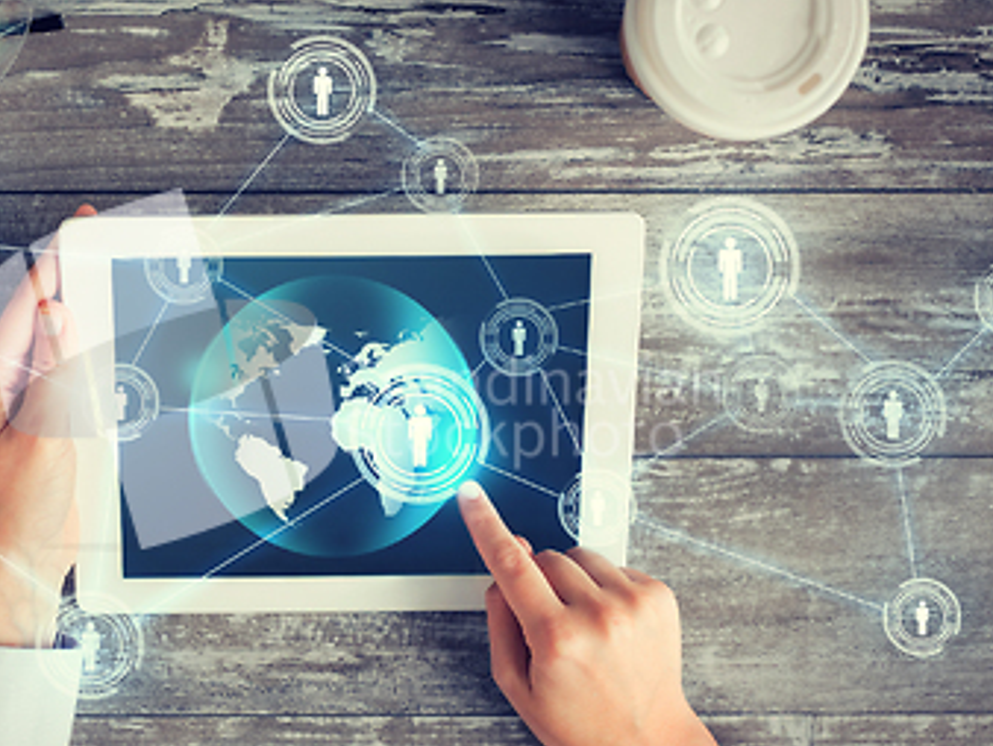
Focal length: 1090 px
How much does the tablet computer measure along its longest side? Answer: Approximately 9.4 inches.
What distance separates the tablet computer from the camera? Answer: Close to 18.5 inches.
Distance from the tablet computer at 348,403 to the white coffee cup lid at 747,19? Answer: Roughly 8.7 inches in a straight line.
